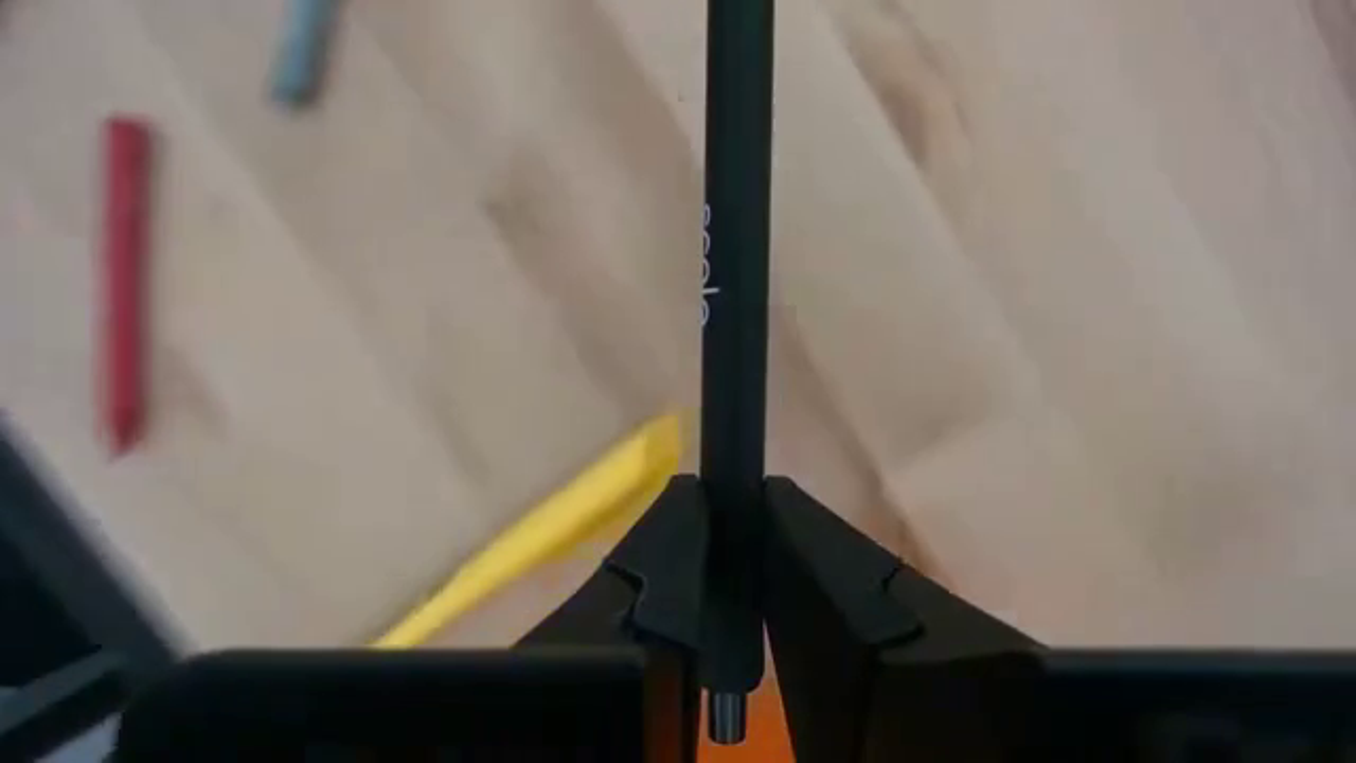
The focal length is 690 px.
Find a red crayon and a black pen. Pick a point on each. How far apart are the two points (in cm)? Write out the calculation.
Red crayon: at (123, 276), depth ≈ 17.8 cm
Black pen: at (738, 253), depth ≈ 9.1 cm
Gap across the image ≈ 15.3 cm
Depth gap = 17.8 - 9.1 = 8.7 cm
Total distance = √(gap across the image² + depth gap²) = √(15.3² + 8.7²) = 17.6 cm
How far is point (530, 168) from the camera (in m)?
0.167
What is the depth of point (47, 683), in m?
0.197
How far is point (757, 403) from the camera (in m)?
0.095
